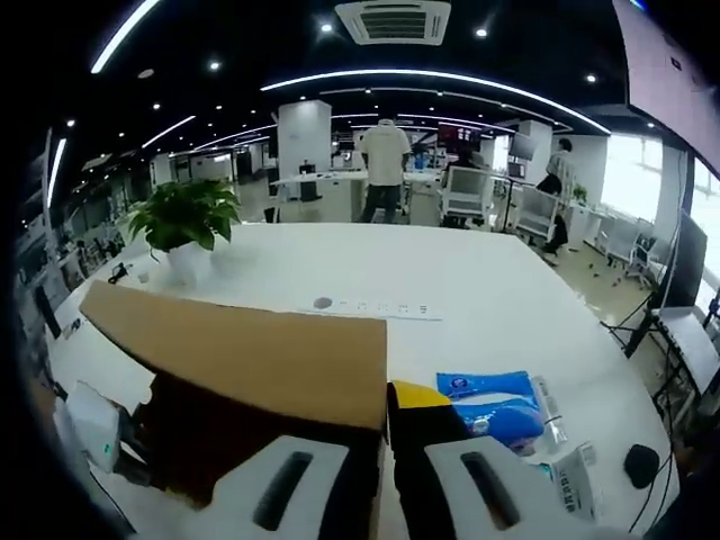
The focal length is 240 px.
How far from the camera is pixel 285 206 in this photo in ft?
14.694

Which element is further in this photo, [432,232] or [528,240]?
[528,240]

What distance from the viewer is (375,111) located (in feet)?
16.878

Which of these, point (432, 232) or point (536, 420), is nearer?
point (536, 420)

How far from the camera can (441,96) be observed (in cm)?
420.3

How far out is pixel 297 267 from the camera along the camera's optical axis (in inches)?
25.43

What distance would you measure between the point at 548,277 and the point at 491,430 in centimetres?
61.8

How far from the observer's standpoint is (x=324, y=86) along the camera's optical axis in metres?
3.654

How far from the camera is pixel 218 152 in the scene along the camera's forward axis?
4.781 m

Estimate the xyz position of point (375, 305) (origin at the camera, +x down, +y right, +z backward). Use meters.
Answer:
(0.064, -0.008, -0.493)

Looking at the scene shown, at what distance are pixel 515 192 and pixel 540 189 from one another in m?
1.159

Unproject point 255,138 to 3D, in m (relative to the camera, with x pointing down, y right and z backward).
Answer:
(-3.556, -3.211, -4.820)

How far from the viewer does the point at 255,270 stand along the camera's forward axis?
0.622 metres

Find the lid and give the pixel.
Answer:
[259, 354]

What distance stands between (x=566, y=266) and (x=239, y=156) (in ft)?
24.172

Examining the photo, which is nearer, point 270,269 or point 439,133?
point 270,269

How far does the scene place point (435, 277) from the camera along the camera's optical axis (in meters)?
0.602

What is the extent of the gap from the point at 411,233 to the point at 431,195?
2.187 m
